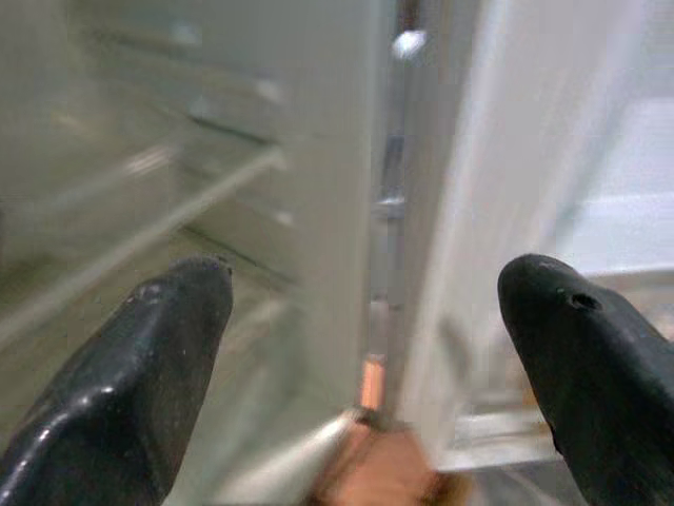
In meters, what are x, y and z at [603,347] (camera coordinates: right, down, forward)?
(0.040, 0.014, 0.064)

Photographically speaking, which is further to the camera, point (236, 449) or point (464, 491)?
point (464, 491)

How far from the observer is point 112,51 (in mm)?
389

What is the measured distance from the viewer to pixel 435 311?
0.394 meters

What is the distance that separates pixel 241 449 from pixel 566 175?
0.482 metres

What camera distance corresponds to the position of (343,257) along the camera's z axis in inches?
16.03

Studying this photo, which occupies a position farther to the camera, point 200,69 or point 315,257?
point 315,257

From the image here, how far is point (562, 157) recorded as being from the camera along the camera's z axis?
0.224 metres

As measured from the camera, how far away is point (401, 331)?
43.8cm

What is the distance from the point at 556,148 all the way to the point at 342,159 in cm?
16.1

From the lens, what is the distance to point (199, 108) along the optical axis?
37.8 centimetres

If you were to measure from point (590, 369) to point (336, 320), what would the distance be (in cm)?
41.6

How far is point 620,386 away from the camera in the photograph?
6.1cm

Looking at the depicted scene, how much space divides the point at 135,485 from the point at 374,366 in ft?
1.507

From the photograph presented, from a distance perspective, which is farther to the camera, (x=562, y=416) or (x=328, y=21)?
(x=328, y=21)

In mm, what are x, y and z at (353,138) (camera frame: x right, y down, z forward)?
(9, -86, 323)

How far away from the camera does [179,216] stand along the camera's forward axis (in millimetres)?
283

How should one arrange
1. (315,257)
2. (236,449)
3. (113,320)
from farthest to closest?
(236,449) → (315,257) → (113,320)

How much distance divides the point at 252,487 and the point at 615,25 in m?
0.554

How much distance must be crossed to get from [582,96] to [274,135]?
0.230 m

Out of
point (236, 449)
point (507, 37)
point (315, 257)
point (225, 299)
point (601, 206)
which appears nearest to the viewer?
point (225, 299)

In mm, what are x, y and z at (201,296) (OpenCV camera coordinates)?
(-27, 8, 82)

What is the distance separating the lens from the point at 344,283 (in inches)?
16.94
